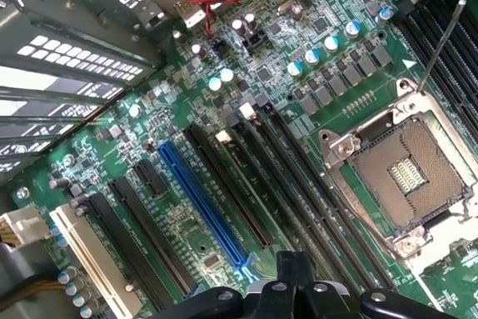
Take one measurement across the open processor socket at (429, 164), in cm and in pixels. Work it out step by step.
Physical size ≈ 6.4 cm
Edges: (376, 202), (464, 140)
Apparent size = √((464 - 376)² + (202 - 140)²) = 108 px
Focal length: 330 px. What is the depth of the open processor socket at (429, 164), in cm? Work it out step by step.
Depth = focal length · physical size / apparent size = 330 · 6.4 / 108 = 19.6 cm
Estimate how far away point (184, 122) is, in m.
0.21
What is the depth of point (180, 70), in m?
0.21
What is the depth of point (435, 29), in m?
0.19
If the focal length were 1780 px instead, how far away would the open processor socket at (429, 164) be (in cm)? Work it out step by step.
Depth = focal length · physical size / apparent size = 1780 · 6.4 / 108 = 105.5 cm
